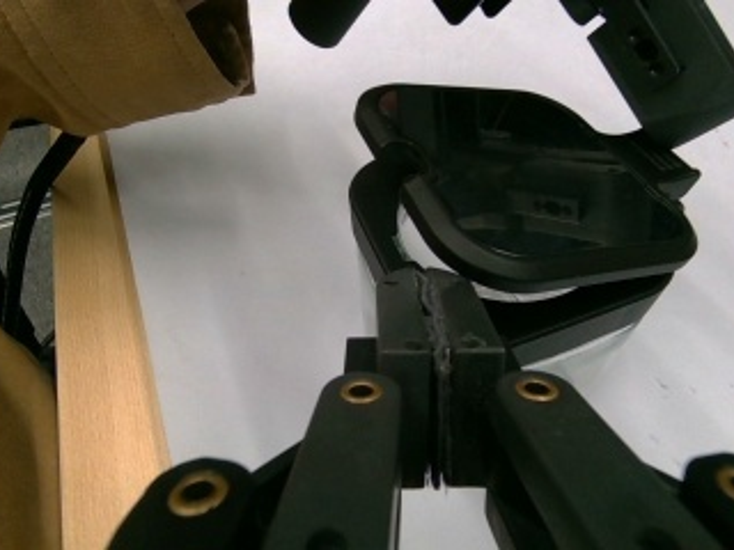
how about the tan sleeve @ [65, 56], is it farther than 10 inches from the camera No
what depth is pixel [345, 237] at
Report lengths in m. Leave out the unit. 0.243
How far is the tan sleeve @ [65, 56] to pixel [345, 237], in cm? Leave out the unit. 13.2
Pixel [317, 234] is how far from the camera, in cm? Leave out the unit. 24.4
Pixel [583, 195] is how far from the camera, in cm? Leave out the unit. 13.8
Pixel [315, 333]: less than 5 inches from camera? No
